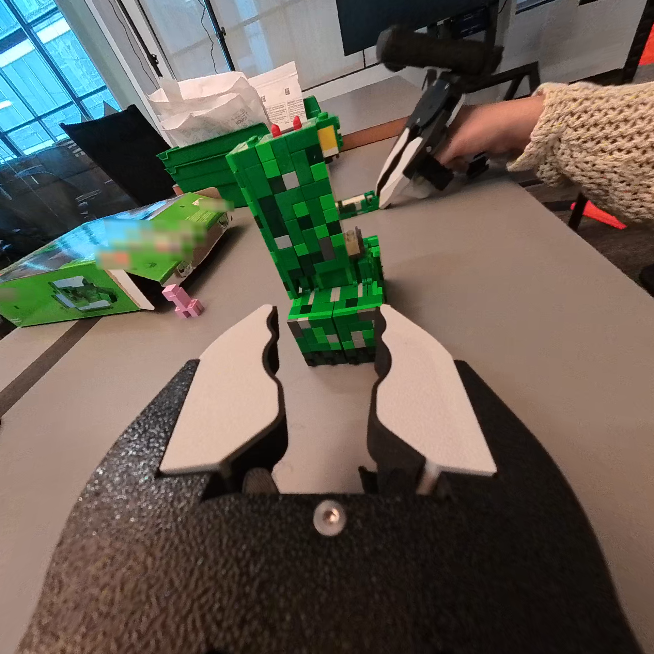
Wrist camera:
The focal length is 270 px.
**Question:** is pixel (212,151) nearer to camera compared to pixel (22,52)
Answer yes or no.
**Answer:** Yes

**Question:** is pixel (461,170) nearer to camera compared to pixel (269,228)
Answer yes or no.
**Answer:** No

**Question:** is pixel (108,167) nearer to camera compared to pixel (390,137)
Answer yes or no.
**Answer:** No

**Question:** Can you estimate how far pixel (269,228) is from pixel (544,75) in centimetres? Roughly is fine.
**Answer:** My estimate is 434 cm.

